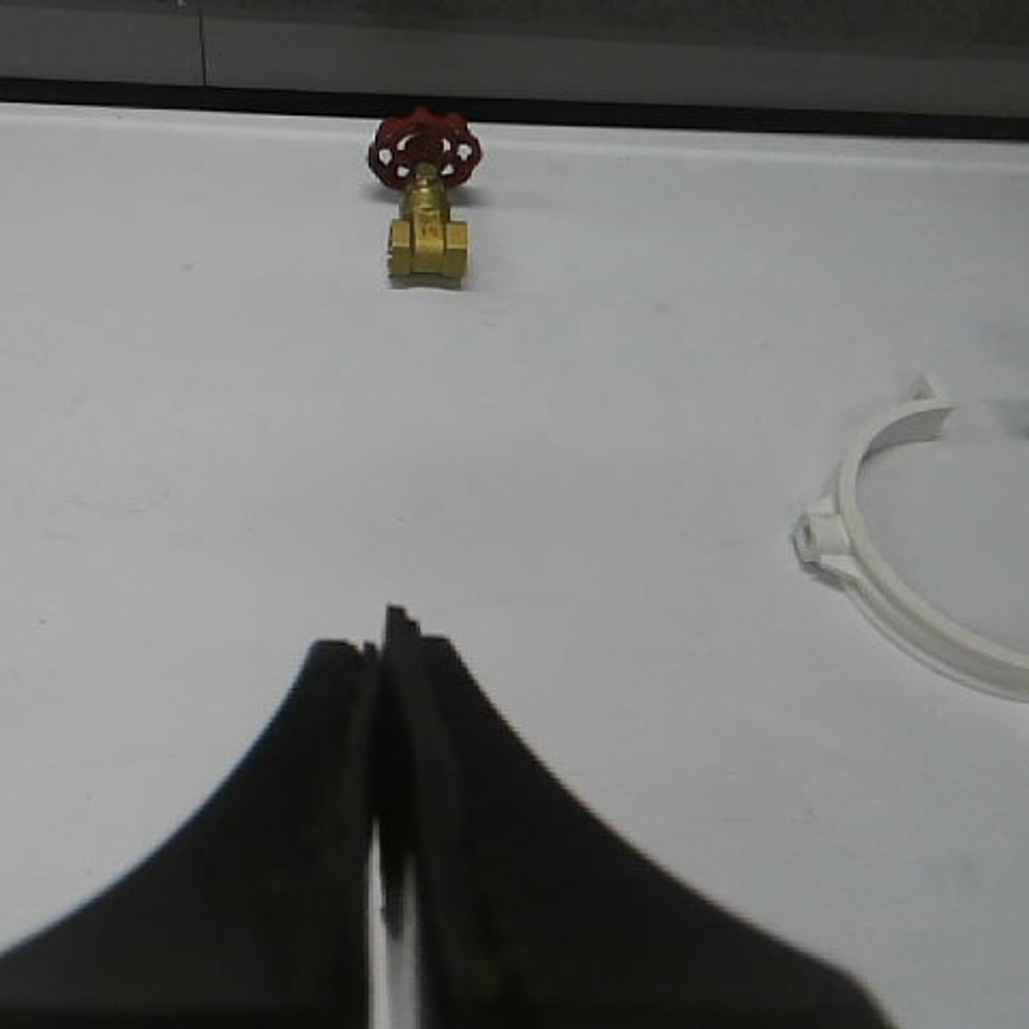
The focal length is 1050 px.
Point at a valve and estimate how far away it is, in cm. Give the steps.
Position in the image: (425, 151)
Edges: (420, 274), (426, 107)
Apparent size = √((426 - 420)² + (274 - 107)²) = 167 px
Physical size ≈ 7.5 cm
Depth = focal length · physical size / apparent size = 1050 · 7.5 / 167 = 47.2 cm
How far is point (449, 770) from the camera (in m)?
0.09
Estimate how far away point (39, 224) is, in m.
0.48
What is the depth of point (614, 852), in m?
0.08
